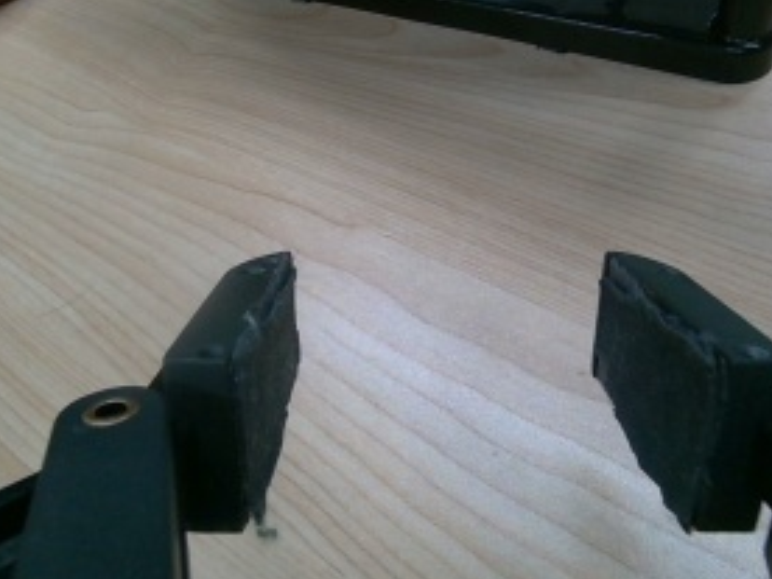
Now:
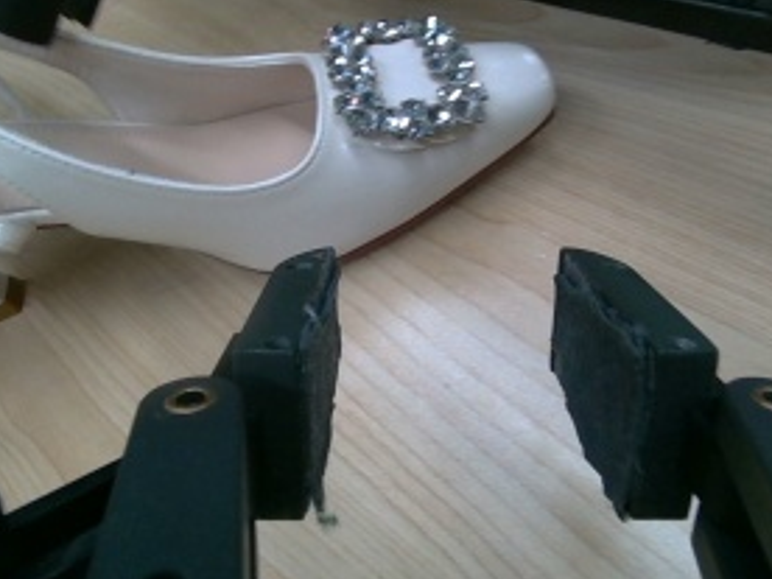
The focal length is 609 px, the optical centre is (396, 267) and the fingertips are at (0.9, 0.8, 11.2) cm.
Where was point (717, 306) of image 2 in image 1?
[528, 287]
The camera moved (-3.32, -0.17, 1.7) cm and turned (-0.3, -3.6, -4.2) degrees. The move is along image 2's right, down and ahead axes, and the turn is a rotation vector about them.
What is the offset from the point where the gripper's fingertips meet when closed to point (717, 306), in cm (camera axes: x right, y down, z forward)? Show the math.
Match in image 1: (528, 287)
Lens distortion: small
With the camera's turn undone = (528, 287) rotated by (0.3, 3.6, 4.2) degrees = (567, 295)
Disparity in x = 567 − 717 = -150 px
Pixels from centre = 567 − 396 = 171 px
Depth = (focal length × move right − pixels from centre × move ahead) / disparity = (609 × (-3.32) − 171 × 1.7) / (-150) = (-2021.88 − 290.7) / (-150) = -2312.58 / (-150) = 15.4 cm
Right of the camera = (x − centre x) × depth / focal length = (717 − 396) × 15.4 / 609 = 8.1 cm
Down from the camera = (y − centre y) × depth / focal length = (306 − 267) × 15.4 / 609 = 1.0 cm
From the fingertips = (right, down, depth) − fingertips = (8.1, 1.0, 15.4) − (0.9, 0.8, 11.2) = (7.2, 0.2, 4.2) cm
Between the fingers? no
